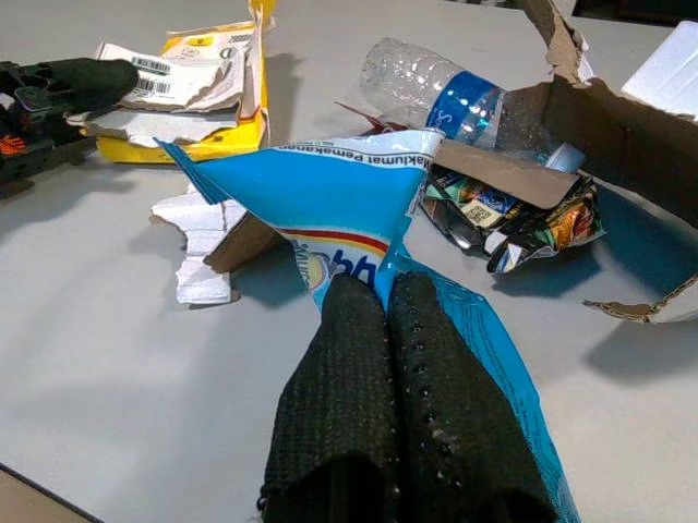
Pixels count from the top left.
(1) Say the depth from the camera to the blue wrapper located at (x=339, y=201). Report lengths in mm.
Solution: The camera is 101 millimetres from the blue wrapper located at (x=339, y=201).
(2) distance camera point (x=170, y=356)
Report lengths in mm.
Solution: I'd estimate 193 millimetres.
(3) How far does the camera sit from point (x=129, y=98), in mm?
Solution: Approximately 282 millimetres.
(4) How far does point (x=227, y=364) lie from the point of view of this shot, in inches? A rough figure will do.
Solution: It's about 7 inches away.
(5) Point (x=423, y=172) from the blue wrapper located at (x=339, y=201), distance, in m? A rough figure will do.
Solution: That's roughly 0.02 metres.
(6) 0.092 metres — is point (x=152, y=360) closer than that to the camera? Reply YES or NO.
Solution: NO
